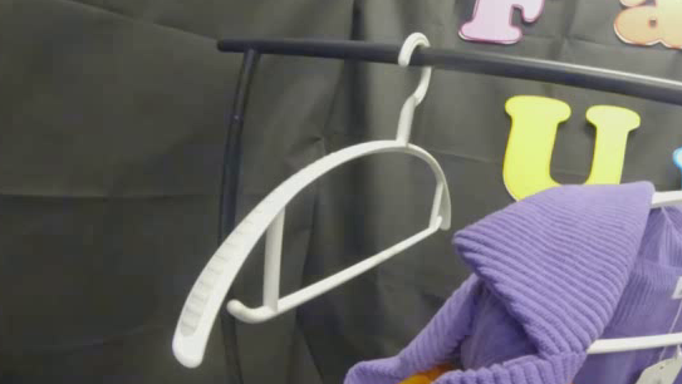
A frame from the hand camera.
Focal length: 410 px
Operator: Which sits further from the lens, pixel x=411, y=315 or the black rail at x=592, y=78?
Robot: pixel x=411, y=315
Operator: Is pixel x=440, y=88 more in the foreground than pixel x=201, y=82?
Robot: no
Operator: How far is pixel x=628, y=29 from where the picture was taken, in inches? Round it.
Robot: 31 in
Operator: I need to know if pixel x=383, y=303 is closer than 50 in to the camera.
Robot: yes
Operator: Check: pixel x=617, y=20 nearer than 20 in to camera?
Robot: no
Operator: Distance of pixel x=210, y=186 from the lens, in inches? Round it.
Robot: 37 in
